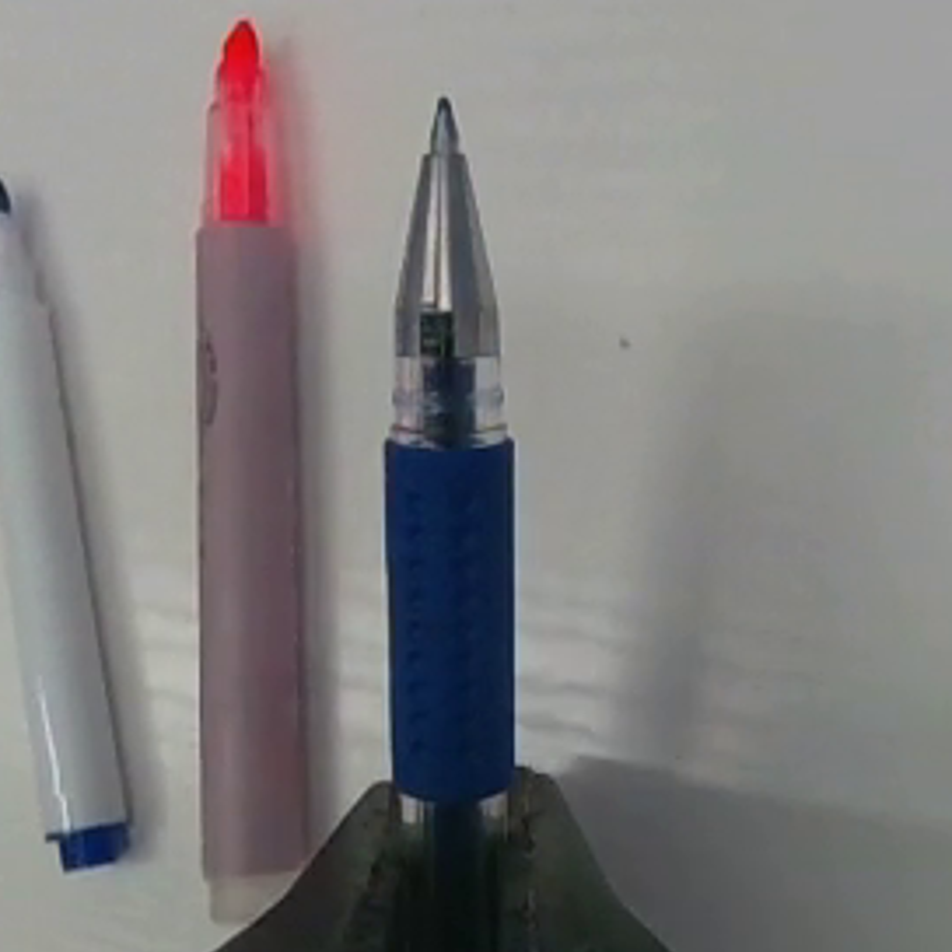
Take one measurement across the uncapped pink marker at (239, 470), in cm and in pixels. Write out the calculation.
Real size ≈ 1.2 cm
Edge pixels: (202, 471), (300, 470)
Size in the image = √((300 − 202)² + (471 − 470)²) = 98 px
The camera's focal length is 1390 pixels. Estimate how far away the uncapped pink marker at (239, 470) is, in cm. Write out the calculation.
Depth = focal length × real size ÷ size in the image = 1390 × 1.2 ÷ 98 = 17.0 cm
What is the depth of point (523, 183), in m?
0.16
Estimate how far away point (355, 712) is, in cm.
16.1
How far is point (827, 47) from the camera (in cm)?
14.5
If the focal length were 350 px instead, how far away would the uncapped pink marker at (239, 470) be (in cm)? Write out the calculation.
Depth = focal length × real size ÷ size in the image = 350 × 1.2 ÷ 98 = 4.3 cm
